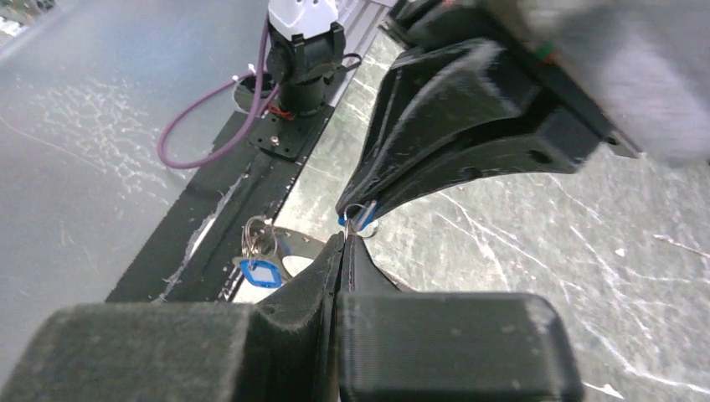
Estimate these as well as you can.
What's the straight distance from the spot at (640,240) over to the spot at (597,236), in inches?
2.4

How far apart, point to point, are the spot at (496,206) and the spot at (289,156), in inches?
11.3

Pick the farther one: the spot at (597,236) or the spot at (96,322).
spot at (597,236)

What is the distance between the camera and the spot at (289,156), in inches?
19.2

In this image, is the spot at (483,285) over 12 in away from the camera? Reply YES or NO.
YES

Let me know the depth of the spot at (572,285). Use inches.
17.5

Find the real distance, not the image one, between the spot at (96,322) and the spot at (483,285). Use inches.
17.5

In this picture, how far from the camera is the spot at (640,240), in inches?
19.2

